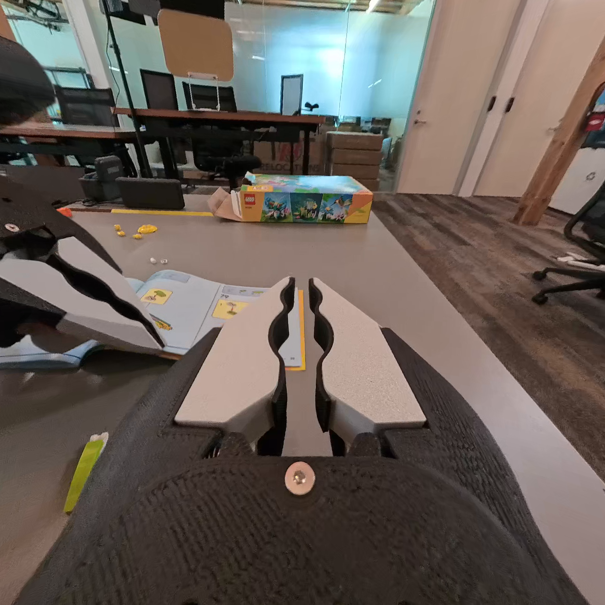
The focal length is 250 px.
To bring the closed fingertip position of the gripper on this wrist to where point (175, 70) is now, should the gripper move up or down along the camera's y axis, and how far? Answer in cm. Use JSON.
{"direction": "up", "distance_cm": 118.1}

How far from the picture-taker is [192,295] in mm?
286

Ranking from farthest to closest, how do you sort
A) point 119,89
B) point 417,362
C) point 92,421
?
point 119,89, point 92,421, point 417,362

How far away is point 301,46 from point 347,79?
632mm

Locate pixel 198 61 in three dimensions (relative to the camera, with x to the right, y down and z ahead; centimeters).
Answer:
(-53.6, -125.0, 131.6)

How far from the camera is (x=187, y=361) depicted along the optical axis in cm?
8.2

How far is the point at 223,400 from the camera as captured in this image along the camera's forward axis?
70 millimetres

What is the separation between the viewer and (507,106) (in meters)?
3.25

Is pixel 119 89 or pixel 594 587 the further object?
pixel 119 89

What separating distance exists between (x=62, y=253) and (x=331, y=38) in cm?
409.1

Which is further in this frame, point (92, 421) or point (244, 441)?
point (92, 421)

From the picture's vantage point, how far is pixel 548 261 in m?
2.06

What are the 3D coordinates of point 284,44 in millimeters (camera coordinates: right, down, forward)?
(-210, -2980, 2937)

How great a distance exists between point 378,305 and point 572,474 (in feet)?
0.62

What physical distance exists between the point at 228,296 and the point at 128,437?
0.808ft

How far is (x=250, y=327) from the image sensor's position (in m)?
0.10

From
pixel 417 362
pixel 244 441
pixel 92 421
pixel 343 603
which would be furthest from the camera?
pixel 92 421

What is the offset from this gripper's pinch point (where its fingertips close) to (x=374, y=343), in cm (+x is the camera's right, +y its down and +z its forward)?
(2.5, 2.8, -6.5)

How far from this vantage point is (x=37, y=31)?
327.1cm

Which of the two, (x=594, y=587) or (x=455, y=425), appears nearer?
(x=455, y=425)

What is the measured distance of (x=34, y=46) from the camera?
10.693 feet

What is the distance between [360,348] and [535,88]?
500.8 centimetres

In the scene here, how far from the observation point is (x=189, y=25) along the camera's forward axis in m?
1.22

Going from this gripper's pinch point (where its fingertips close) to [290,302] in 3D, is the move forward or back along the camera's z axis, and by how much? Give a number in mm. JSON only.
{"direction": "back", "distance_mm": 26}

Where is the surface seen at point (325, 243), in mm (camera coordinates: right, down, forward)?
(40, -102, 443)

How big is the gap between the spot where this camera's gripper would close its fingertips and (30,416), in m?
0.21

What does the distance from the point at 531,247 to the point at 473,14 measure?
2.76 meters
